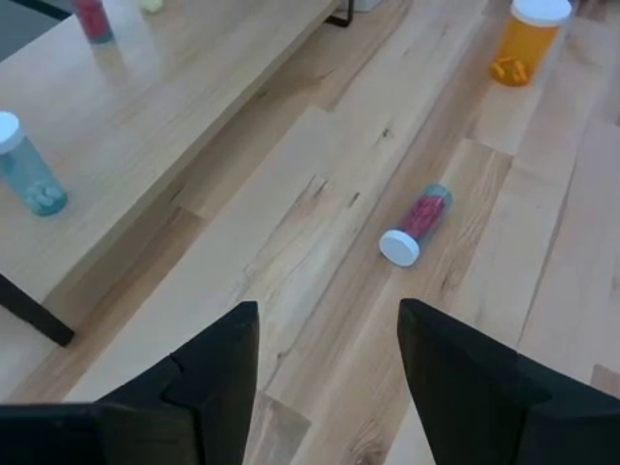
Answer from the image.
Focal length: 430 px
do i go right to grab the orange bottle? Yes
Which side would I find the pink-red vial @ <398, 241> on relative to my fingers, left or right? Hmm, right.
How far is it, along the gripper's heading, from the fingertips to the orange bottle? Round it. I'd say 0.32m.
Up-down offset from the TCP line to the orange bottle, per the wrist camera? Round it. Should be 0.08m up.
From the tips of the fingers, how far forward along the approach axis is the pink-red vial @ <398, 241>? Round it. 0.17m forward.
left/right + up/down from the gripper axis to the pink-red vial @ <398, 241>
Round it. Move the gripper 0.06m right and 0.04m down.
